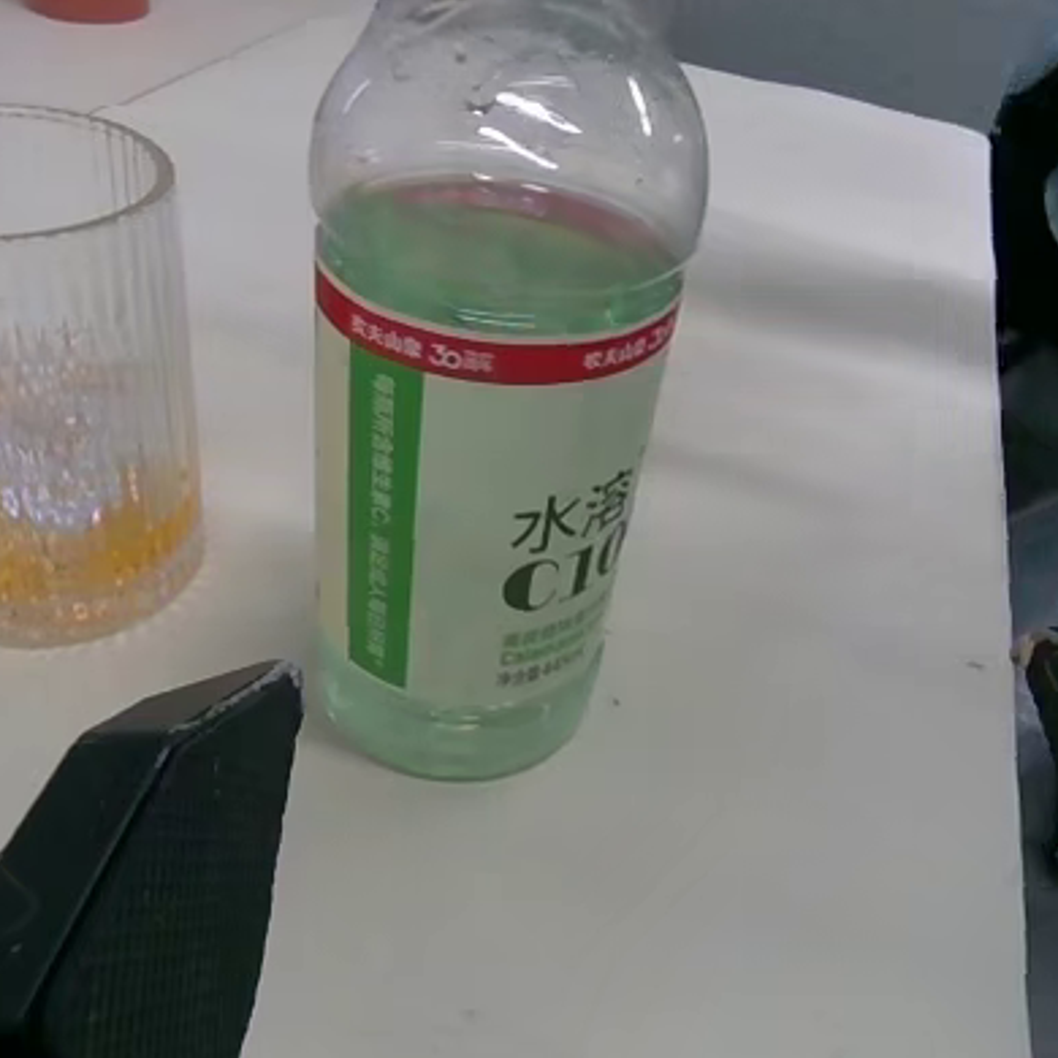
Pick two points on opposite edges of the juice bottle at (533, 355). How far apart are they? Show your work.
Real span: about 5.6 cm
Opposite edges: (318, 355), (663, 355)
Apparent span = 663 - 318 = 345 px
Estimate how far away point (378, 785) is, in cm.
21.3
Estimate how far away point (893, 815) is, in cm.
22.6
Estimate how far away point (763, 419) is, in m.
0.346
